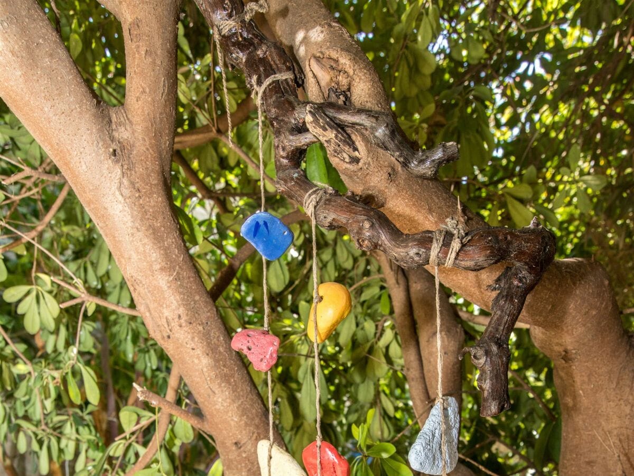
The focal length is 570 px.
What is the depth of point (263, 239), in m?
0.603
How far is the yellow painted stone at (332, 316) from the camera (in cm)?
60.3
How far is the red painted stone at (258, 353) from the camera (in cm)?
61.1
